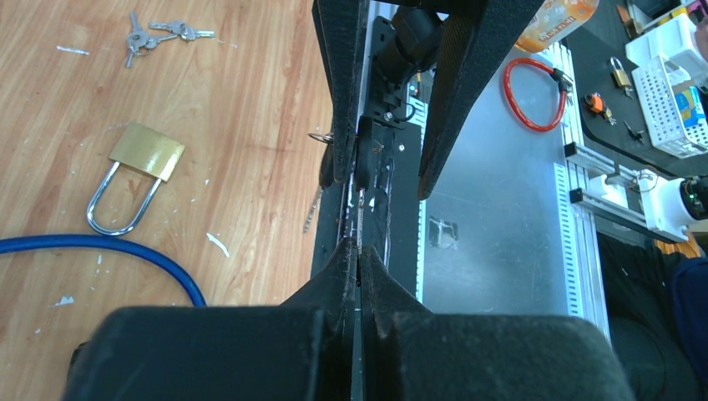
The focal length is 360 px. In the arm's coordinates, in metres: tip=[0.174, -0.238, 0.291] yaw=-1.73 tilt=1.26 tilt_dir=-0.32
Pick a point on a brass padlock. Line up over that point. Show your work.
Brass padlock: at (146, 150)
Where the gripper would land: (240, 298)
Gap right in the image ≈ -0.116 m
Gap up in the image ≈ 0.137 m
Image right, in the arm's axes = (cos(yaw), sin(yaw)) = (cos(-1.73), sin(-1.73)) = (-0.159, -0.987)
Image up, in the arm's axes = (-sin(yaw), cos(yaw)) = (0.987, -0.159)
Move = gap right × image right + gap up × image up = -0.116 × (-0.159, -0.987) + 0.137 × (0.987, -0.159) = (0.154, 0.093) m
New position = tip + move = (0.174, -0.238) + (0.154, 0.093) = (0.328, -0.145) m
Distance to move = √(0.154² + 0.093²) = 0.180 m
Lined up to begin with (within 0.02 m)? 0.180 ≥ 0.02, so no
